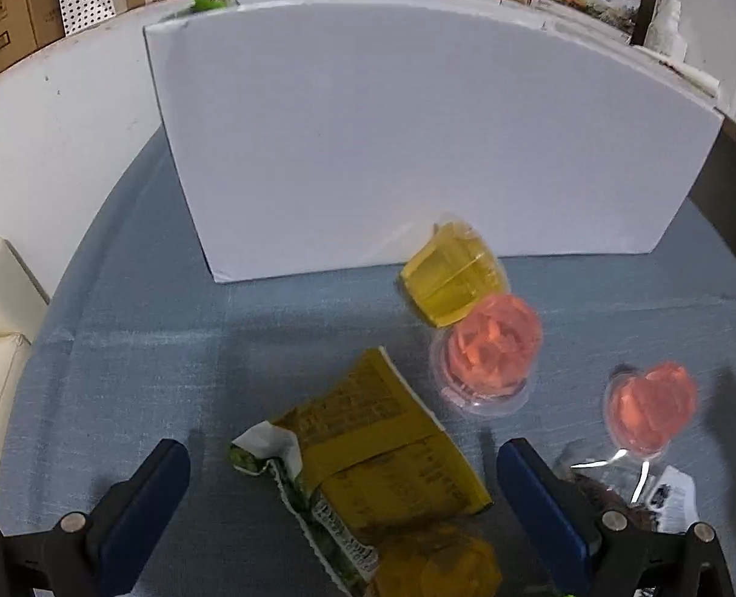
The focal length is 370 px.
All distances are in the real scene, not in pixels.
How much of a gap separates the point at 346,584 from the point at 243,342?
0.331 ft

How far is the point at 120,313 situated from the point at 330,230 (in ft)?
0.356

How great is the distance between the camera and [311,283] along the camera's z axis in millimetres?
169

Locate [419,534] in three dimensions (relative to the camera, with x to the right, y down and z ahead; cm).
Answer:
(1.5, 6.2, 8.4)

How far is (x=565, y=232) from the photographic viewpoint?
180mm

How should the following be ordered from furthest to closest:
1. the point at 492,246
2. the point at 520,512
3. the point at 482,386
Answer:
1. the point at 492,246
2. the point at 482,386
3. the point at 520,512

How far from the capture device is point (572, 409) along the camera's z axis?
135 millimetres

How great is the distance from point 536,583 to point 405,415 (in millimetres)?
80

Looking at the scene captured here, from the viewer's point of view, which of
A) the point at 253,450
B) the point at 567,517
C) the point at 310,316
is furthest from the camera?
the point at 310,316

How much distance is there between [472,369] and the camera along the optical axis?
0.128 m

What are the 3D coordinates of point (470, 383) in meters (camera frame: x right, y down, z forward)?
(0.039, 0.031, 0.134)

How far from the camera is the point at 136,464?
10.8 cm

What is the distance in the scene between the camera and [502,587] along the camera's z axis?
90 mm

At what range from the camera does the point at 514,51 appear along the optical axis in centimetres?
10.1

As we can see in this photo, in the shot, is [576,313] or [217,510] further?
[576,313]

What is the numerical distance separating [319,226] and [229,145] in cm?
5.1

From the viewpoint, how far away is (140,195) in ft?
0.704

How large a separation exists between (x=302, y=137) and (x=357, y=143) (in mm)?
19

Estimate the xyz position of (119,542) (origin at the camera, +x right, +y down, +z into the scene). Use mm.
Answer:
(-53, 52, 54)

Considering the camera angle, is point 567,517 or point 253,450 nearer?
point 567,517

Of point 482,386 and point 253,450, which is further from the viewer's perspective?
point 482,386

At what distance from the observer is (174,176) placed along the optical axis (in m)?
0.229

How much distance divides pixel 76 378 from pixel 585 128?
0.249m
